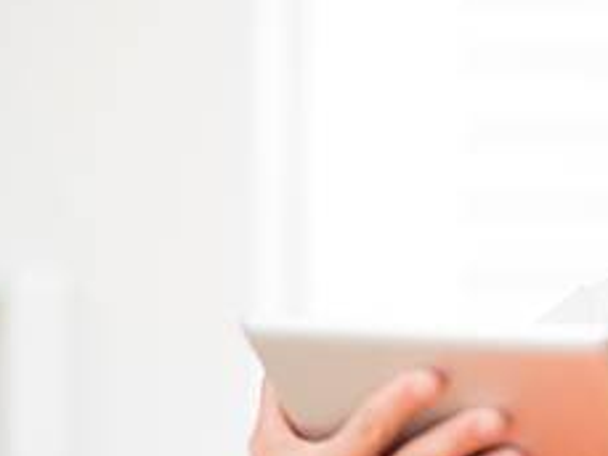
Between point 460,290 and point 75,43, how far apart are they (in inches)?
29.5

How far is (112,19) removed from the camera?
2.68 meters

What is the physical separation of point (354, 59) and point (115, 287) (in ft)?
1.78

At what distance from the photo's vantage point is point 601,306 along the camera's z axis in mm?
1548

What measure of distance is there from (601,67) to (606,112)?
0.07m

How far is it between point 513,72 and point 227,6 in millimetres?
482

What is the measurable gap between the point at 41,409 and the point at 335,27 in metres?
0.74

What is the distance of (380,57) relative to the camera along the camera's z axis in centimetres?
251

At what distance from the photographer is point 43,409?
2.57 metres

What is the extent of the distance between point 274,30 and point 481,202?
41cm

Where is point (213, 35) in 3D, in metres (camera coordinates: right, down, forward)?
(-0.14, -0.31, 2.64)

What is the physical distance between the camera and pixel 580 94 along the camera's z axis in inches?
95.9

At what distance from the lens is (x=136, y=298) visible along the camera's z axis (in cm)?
267

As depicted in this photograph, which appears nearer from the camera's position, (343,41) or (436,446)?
(436,446)

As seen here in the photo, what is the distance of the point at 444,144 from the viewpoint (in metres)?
2.49

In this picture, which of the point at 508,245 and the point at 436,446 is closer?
the point at 436,446

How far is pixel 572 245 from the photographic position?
243 centimetres

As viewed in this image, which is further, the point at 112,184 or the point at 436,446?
the point at 112,184

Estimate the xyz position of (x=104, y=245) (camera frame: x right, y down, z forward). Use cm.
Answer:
(-32, 3, 268)

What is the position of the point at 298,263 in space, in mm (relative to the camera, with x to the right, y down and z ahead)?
(-7, 54, 2502)

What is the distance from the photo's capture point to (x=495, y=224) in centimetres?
246
